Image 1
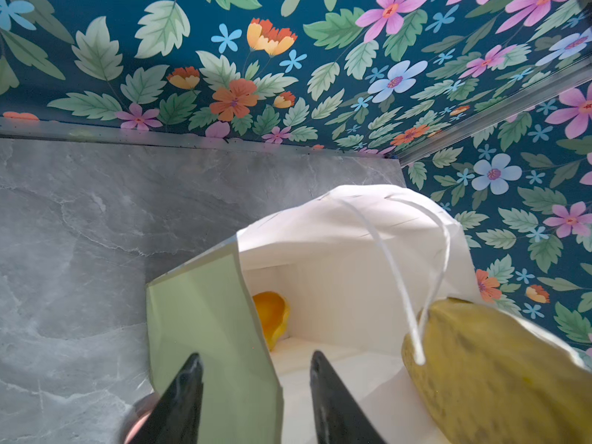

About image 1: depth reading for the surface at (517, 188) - 657 millimeters.
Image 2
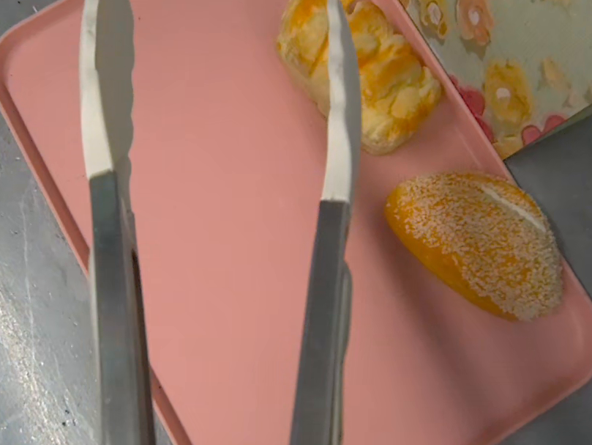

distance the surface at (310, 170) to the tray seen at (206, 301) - 109 millimeters.
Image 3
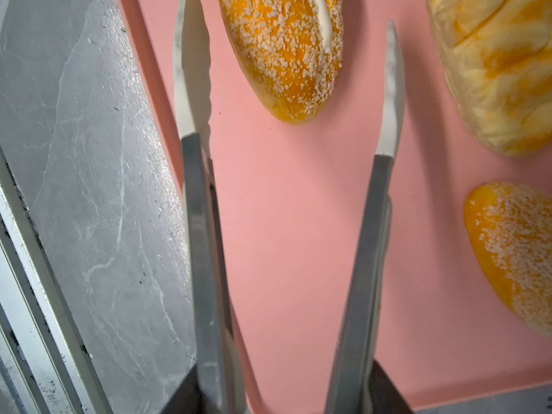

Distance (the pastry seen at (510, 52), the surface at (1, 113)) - 323 millimeters.
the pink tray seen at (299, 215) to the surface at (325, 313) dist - 78 millimeters.
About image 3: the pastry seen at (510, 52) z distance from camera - 158 millimeters.
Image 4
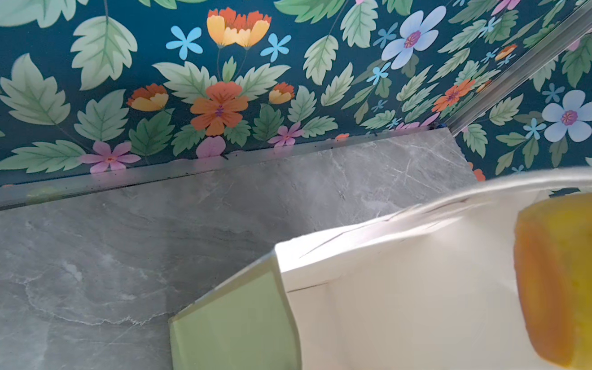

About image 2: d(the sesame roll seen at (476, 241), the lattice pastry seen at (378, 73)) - 109 millimeters.
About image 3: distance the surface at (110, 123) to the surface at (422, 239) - 236 millimeters.
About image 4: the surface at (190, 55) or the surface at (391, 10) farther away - The surface at (391, 10).
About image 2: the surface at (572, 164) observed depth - 379 millimeters.
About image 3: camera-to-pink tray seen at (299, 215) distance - 231 millimeters.
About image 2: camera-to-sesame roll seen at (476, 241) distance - 299 millimeters.
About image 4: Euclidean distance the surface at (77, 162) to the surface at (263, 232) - 226 millimeters.
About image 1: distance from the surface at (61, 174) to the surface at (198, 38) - 221 millimeters.
